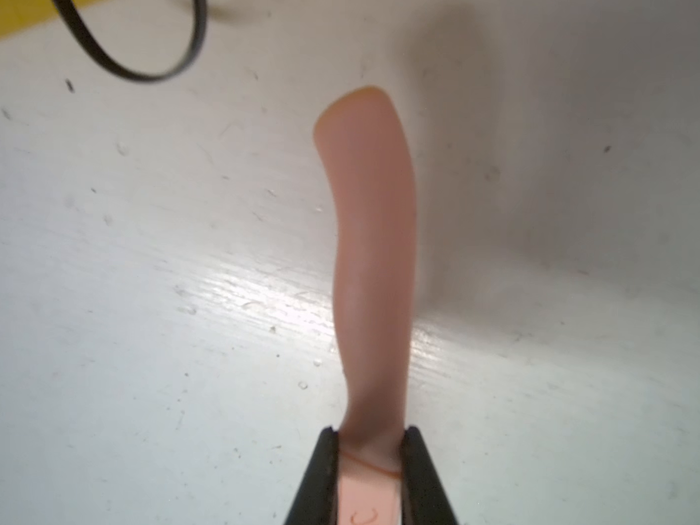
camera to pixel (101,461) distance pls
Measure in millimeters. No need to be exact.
About 158 mm.
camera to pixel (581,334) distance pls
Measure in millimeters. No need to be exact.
About 109 mm.
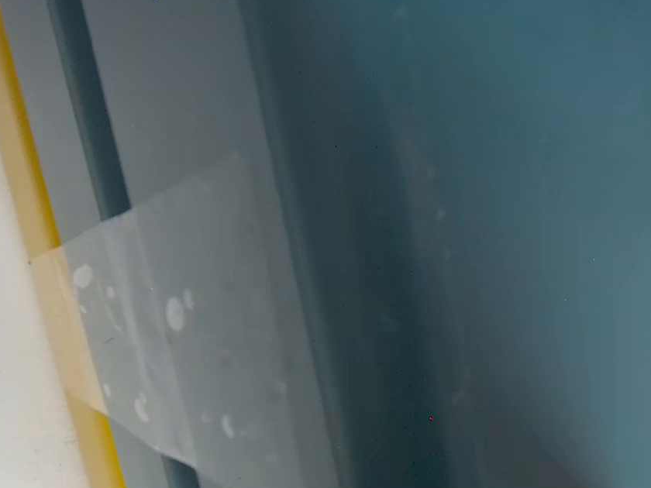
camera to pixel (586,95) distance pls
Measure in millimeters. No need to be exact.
About 90 mm.
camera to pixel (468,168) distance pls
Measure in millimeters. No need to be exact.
About 72 mm.
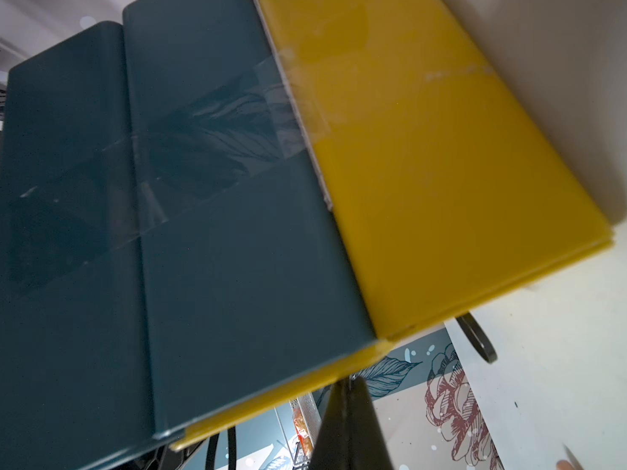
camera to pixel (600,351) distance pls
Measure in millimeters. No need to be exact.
About 100 mm.
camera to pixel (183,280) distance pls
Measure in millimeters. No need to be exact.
About 104 mm.
